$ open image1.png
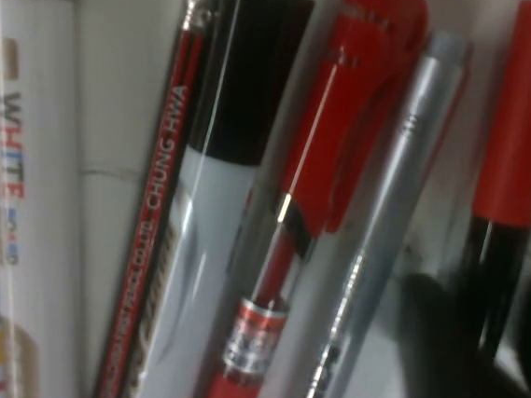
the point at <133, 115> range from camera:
12.0 centimetres
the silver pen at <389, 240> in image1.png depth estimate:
12.3 centimetres
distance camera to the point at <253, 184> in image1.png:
11.7 centimetres
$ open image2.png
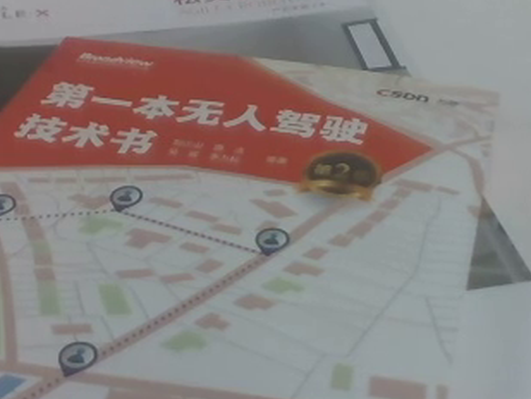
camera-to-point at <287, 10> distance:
48.3 centimetres
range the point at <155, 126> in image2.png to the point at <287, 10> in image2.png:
13.4 centimetres
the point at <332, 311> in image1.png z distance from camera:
13.0 centimetres
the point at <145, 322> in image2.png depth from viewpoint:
29.3 centimetres
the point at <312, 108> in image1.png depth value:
11.3 centimetres
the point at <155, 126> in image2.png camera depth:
37.5 centimetres
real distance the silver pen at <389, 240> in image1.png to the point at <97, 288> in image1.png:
6.7 centimetres
